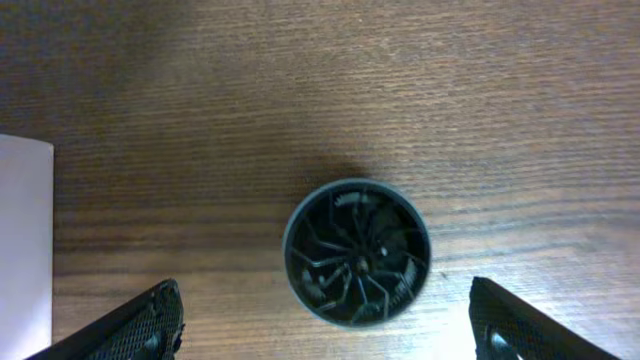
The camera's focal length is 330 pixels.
How should I move — left/right, up/down — so the gripper aims at the black disc at <356, 238>? Answer: Right by 1.4cm, then up by 0.5cm.
How far forward until the jaws are level with the black disc at <356, 238>? Answer: 2.2cm.
